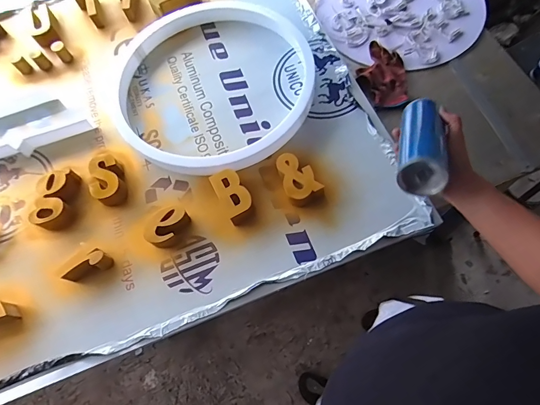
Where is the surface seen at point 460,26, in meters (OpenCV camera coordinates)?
(0.526, -0.483, 0.980)

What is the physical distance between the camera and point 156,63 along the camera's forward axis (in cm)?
101.1

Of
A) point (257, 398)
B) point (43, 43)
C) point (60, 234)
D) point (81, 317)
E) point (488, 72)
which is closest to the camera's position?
point (81, 317)

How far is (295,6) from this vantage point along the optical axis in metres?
1.050

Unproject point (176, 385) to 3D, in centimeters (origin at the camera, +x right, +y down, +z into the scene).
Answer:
(-35.4, 69.9, 140.4)

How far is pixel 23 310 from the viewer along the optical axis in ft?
2.486

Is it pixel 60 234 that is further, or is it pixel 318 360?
pixel 318 360

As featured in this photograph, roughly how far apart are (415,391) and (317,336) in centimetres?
106.4

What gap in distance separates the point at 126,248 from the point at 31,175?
32.9cm

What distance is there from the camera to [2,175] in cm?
90.5

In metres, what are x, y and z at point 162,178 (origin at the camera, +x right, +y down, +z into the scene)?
(-0.248, -0.055, 0.859)

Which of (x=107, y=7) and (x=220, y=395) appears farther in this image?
(x=220, y=395)

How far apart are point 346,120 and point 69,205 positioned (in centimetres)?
66.6

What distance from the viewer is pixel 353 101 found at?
0.880 meters

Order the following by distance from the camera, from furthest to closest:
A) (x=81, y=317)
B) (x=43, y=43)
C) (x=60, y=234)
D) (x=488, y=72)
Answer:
(x=43, y=43) > (x=488, y=72) > (x=60, y=234) > (x=81, y=317)

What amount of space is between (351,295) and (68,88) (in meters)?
1.186

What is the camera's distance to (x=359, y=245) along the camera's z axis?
72.4 cm

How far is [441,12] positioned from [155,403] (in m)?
1.628

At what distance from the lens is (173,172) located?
85.3 centimetres

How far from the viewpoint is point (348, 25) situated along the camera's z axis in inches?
40.02

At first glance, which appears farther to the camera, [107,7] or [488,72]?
[107,7]

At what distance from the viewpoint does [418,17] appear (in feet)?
3.315

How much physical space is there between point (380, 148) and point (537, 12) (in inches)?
83.16
